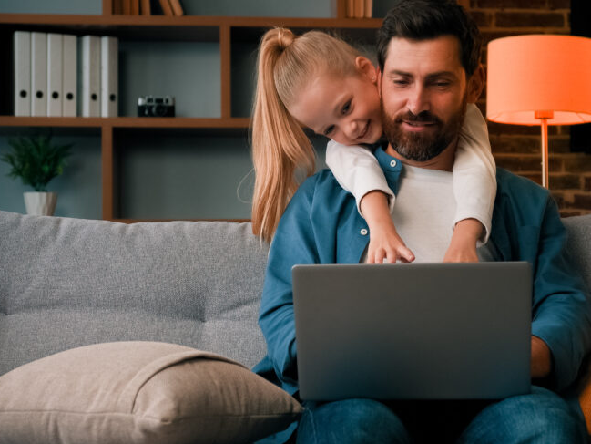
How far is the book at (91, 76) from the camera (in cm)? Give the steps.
Edge pixels: (90, 35), (90, 117)
Actual span ≈ 31.4 cm
Span in pixels = 117 - 35 = 82 px
Focal length ≈ 810 px
Depth = focal length × actual span / span in pixels = 810 × 31.4 / 82 = 310.2 cm
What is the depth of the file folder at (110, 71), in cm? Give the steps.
Edge pixels: (109, 36), (109, 117)
Actual span ≈ 31.3 cm
Span in pixels = 117 - 36 = 81 px
Depth = focal length × actual span / span in pixels = 810 × 31.3 / 81 = 313.0 cm
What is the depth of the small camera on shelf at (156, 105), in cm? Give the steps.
Edge pixels: (137, 106), (175, 106)
Actual span ≈ 15.1 cm
Span in pixels = 175 - 137 = 38 px
Depth = focal length × actual span / span in pixels = 810 × 15.1 / 38 = 321.9 cm
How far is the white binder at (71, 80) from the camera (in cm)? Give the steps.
Edge pixels: (70, 35), (70, 116)
Actual span ≈ 31.2 cm
Span in pixels = 116 - 35 = 81 px
Depth = focal length × actual span / span in pixels = 810 × 31.2 / 81 = 312.0 cm
